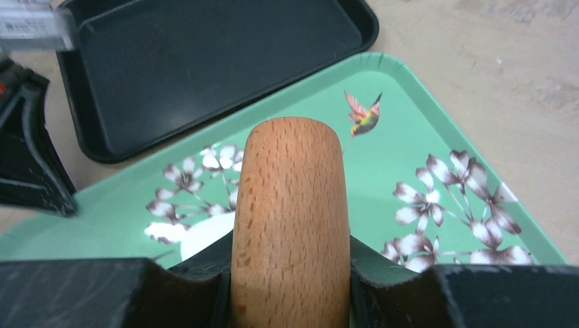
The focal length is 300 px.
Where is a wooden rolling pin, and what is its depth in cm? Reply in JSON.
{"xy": [290, 260], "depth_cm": 7.6}
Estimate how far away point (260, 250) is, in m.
0.08
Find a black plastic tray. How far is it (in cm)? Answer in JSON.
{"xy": [175, 61], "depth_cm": 34.9}
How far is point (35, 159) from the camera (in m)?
0.23
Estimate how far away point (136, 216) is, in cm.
29.0
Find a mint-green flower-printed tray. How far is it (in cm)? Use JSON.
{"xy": [437, 212], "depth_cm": 27.3}
